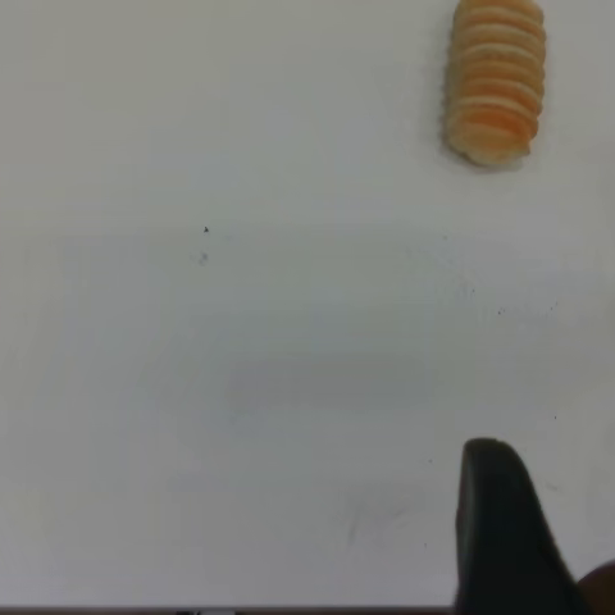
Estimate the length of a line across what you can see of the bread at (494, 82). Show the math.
Physical size ≈ 6.5 cm
Endpoints: (445, 81), (544, 84)
Apparent size = sqrt((544 - 445)^2 + (84 - 81)^2) = 99 px
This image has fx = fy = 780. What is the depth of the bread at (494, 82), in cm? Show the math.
Depth = focal length * physical size / apparent size = 780 * 6.5 / 99 = 51.2 cm
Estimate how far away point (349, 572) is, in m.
0.41
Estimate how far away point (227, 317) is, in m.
0.48
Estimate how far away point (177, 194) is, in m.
0.53
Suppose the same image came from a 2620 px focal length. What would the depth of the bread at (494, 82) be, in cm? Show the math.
Depth = focal length * physical size / apparent size = 2620 * 6.5 / 99 = 172.0 cm
